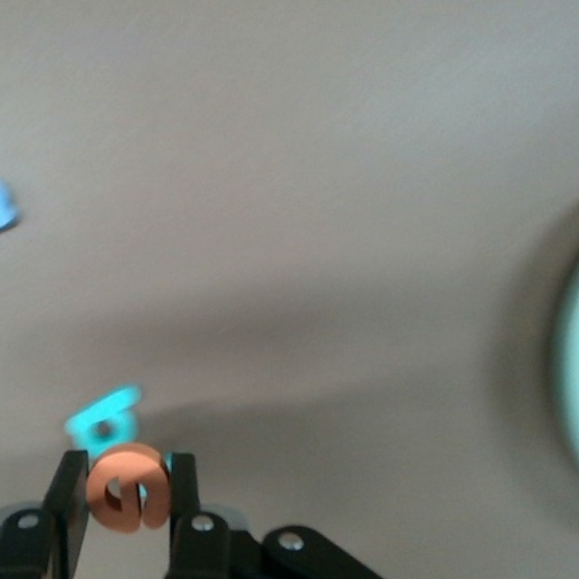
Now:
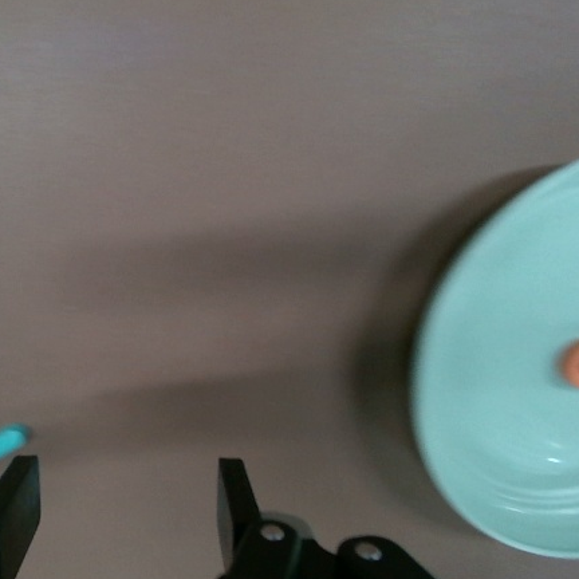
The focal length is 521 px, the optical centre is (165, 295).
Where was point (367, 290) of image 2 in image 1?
[504, 297]
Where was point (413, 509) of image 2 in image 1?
[568, 521]
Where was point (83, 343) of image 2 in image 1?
[240, 364]
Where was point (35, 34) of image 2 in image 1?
[194, 75]
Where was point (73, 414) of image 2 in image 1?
[230, 438]
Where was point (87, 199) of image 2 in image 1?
[243, 222]
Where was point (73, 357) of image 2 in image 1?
[230, 378]
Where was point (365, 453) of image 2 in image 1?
[515, 462]
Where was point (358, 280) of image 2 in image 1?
[495, 288]
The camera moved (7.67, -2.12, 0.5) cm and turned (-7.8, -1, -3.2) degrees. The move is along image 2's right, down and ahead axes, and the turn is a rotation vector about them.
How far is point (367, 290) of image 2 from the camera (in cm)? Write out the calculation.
Same point in image 1: (504, 297)
Lens distortion: small
With the camera's turn undone = (504, 297) rotated by (7.8, 1, 3.2) degrees = (521, 245)
Shift in x = 521 - 367 = 154 px
Pixels from centre = 521 - 165 = 356 px
Depth = (focal length * move right - pixels from centre * move ahead) / shift = (521 * 7.67 - 356 * 0.5) / 154 = (3996.07 - 178) / 154 = 3818.07 / 154 = 24.8 cm
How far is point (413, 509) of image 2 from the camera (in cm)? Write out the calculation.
Same point in image 1: (568, 521)
Lens distortion: small
With the camera's turn undone = (568, 521) rotated by (7.8, 1, 3.2) degrees = (551, 464)
Shift in x = 551 - 413 = 138 px
Pixels from centre = 551 - 165 = 386 px
Depth = (focal length * move right - pixels from centre * move ahead) / shift = (521 * 7.67 - 386 * 0.5) / 138 = (3996.07 - 193) / 138 = 3803.07 / 138 = 27.6 cm
